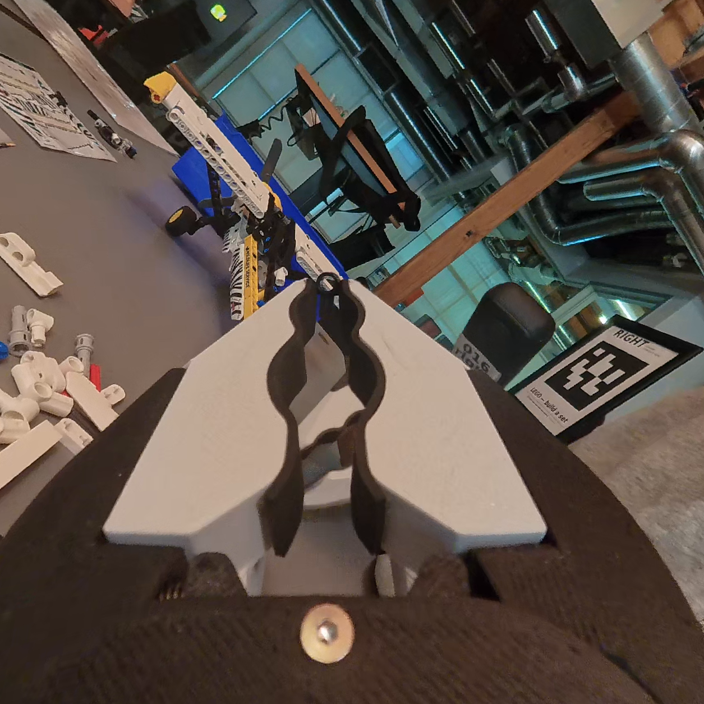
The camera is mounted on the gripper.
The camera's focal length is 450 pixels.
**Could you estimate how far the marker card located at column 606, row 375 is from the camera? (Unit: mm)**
About 909 mm.

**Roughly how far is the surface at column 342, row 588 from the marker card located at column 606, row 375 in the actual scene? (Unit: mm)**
About 823 mm apart.

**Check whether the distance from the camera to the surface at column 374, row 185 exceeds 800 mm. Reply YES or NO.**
YES

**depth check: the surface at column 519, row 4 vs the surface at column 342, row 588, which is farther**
That's the surface at column 519, row 4.

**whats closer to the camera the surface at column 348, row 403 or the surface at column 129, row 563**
The surface at column 129, row 563 is closer.

